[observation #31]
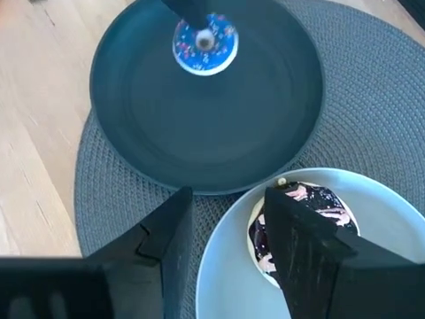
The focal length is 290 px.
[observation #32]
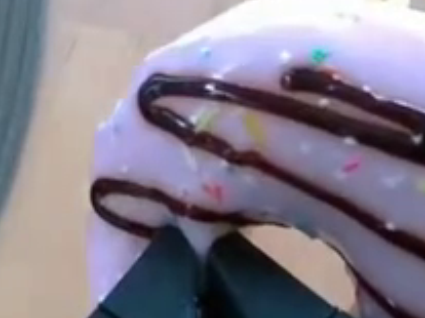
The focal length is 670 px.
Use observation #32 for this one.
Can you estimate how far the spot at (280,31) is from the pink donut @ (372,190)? 2.4 centimetres
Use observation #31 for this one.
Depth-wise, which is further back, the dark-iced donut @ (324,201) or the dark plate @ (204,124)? the dark plate
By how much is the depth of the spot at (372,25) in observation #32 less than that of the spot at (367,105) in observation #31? 18.4 centimetres
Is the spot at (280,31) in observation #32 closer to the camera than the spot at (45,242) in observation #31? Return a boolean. true
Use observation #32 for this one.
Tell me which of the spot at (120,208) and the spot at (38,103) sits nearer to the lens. the spot at (120,208)
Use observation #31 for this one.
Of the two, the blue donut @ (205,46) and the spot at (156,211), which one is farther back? the blue donut @ (205,46)
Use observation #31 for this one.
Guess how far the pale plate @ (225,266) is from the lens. 22.2 centimetres
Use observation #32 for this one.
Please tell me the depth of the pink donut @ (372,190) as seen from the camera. 9.1 centimetres
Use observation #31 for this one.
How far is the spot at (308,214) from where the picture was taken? 8.3 centimetres
